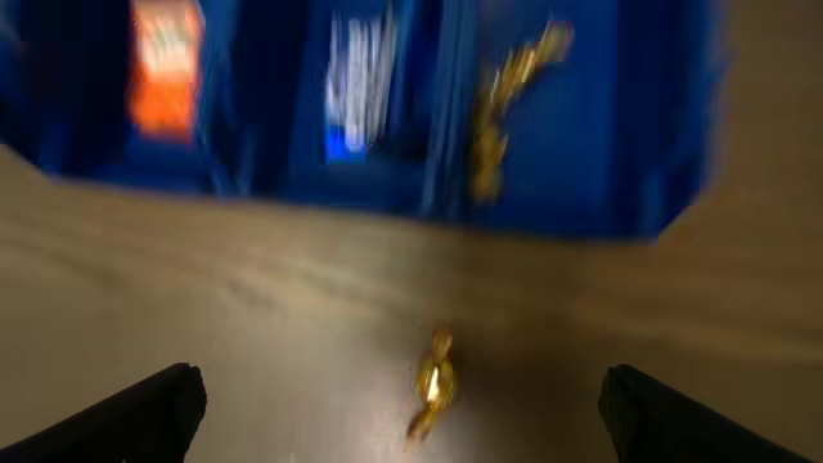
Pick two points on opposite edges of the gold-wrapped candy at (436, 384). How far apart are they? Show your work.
Real size ≈ 5.6 cm
Opposite edges: (427, 435), (446, 331)
Size in pixels = √((446 - 427)² + (435 - 331)²) = 106 px
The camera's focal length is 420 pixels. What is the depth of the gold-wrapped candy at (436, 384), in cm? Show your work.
Depth = focal length · real size / size in pixels = 420 · 5.6 / 106 = 22.2 cm
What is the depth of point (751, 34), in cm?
25.3
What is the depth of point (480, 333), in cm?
23.5
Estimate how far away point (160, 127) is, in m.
0.214
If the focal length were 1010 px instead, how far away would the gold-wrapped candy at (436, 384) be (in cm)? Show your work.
Depth = focal length · real size / size in pixels = 1010 · 5.6 / 106 = 53.4 cm
